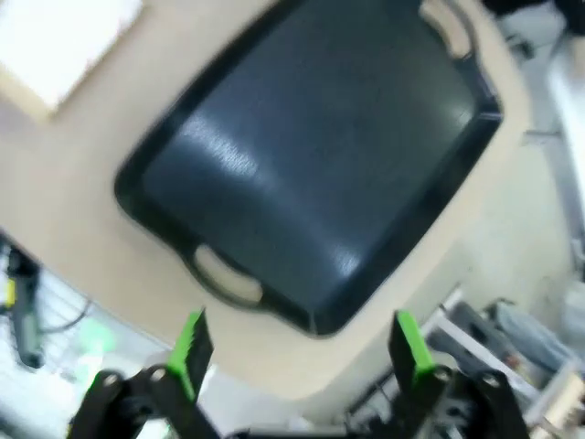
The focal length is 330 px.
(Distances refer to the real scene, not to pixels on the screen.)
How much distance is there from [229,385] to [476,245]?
4.620ft

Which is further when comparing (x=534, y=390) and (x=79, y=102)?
(x=534, y=390)

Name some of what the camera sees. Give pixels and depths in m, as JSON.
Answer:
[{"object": "black tray", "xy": [311, 175], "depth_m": 0.324}]

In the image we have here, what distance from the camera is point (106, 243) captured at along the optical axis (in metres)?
0.284

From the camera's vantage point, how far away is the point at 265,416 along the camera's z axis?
1.552 m

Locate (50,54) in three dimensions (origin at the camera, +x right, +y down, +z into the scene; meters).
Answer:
(-0.222, -0.158, 0.215)

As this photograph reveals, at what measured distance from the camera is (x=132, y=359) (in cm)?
46.3

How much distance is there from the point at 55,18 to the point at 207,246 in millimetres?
276

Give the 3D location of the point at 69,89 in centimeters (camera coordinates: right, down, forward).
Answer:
(-20.2, -12.4, 23.2)

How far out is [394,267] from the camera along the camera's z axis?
1.185 feet

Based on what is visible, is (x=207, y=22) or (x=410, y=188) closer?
(x=207, y=22)

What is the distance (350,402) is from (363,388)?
0.405 ft

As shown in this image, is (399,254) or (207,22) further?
(399,254)

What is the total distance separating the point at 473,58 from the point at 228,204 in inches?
13.31

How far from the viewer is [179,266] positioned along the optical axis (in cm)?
31.4

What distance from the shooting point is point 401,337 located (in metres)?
0.113

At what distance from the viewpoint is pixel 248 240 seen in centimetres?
32.4

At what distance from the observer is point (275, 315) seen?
331 mm
